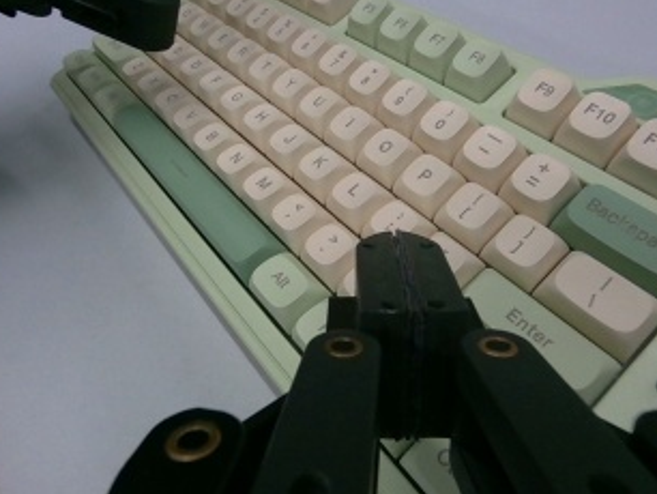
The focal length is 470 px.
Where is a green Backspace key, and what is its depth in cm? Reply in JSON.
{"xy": [640, 241], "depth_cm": 11.9}
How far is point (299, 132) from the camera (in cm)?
17.5
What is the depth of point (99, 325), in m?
0.18
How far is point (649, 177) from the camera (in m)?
0.13
